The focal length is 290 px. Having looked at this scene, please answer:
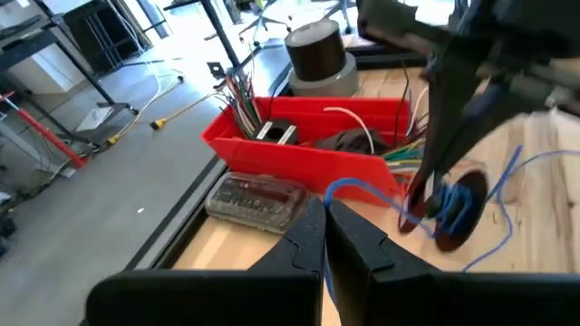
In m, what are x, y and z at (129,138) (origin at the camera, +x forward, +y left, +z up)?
(2.624, 1.474, 0.251)

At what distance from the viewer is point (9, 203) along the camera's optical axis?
235.3cm

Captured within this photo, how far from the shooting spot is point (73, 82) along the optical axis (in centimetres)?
377.4

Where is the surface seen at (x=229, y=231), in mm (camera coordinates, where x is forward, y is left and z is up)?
(429, 92, -96)

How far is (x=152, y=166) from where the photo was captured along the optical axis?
85.14 inches

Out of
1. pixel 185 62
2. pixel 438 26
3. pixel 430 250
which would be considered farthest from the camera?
pixel 185 62

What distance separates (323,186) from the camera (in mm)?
397

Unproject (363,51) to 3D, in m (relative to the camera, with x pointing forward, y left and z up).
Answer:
(0.647, -0.158, 0.255)

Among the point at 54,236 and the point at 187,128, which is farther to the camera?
the point at 187,128

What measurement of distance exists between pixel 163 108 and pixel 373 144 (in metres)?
2.899

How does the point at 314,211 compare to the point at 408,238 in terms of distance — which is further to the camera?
the point at 408,238

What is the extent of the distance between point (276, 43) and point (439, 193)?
10.513ft

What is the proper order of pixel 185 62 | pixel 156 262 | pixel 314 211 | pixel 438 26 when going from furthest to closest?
1. pixel 185 62
2. pixel 156 262
3. pixel 438 26
4. pixel 314 211

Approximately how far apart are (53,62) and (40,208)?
7.716ft

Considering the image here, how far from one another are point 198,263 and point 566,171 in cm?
46.8

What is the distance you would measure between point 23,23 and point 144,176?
1560 millimetres

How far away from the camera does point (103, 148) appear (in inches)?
102.19

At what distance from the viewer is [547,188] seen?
32.3cm

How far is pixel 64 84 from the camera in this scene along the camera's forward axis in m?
3.745

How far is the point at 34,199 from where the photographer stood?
7.734 ft

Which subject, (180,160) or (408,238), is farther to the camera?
(180,160)

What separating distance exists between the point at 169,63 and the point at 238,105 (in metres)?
3.886

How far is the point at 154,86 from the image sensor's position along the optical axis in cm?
337.1
